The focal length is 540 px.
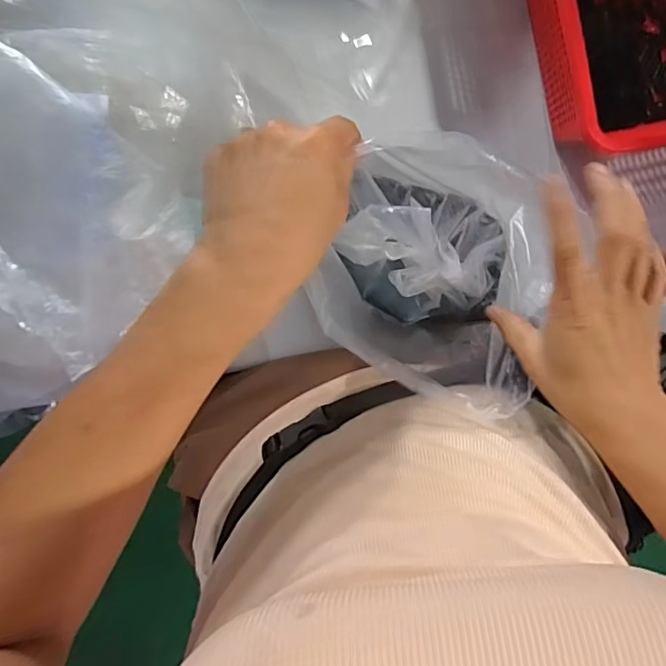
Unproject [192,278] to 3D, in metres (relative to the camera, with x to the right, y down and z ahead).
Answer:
(-0.065, -0.027, 0.256)

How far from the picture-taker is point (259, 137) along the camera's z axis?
0.846 ft

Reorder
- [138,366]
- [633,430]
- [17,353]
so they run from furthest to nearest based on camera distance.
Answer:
[17,353] → [633,430] → [138,366]

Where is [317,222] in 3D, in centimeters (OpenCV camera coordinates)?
(-0.7, -5.7, 26.7)

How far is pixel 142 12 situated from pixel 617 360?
1.525 feet

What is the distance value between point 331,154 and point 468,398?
7.28 inches

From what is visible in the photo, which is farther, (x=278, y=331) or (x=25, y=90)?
(x=278, y=331)

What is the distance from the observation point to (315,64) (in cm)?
50.7

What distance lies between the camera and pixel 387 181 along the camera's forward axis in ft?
1.532

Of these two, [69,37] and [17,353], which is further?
[17,353]

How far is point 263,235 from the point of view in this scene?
0.256 m

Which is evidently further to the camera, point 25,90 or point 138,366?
point 25,90

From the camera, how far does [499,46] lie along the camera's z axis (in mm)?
512

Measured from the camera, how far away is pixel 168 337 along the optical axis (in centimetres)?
25.3

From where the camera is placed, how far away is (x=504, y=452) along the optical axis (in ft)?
1.074

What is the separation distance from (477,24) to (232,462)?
47.2 centimetres

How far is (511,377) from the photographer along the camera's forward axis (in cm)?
36.0

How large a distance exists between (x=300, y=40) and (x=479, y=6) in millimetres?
191

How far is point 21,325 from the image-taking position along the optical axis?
18.99 inches

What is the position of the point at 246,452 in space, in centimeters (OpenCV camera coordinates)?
(-5.8, 7.9, 39.8)

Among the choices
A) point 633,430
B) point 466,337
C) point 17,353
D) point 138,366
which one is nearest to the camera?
point 138,366

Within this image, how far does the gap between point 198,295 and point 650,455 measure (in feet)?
0.825

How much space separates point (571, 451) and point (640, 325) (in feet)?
0.362
